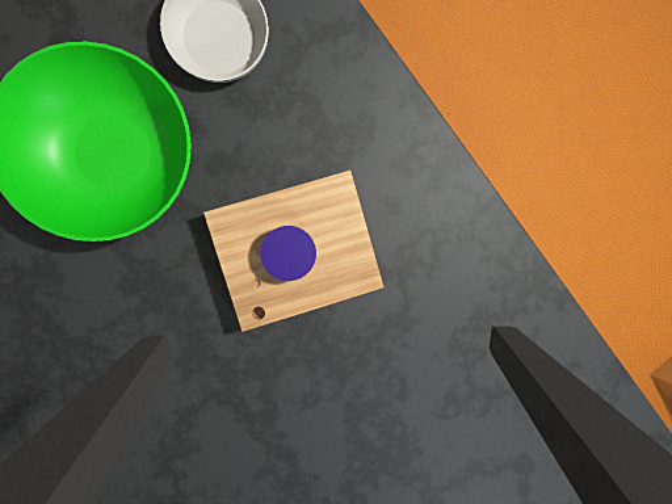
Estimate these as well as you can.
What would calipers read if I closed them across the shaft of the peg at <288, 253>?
5.1 centimetres

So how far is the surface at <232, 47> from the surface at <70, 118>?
16.9 centimetres

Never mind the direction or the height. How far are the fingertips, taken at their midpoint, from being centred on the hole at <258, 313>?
7.3 centimetres

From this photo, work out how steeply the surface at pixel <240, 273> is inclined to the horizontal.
0 deg

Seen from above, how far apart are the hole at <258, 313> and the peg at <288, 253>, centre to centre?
6.6 centimetres

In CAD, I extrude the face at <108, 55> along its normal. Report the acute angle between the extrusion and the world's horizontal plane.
25 deg

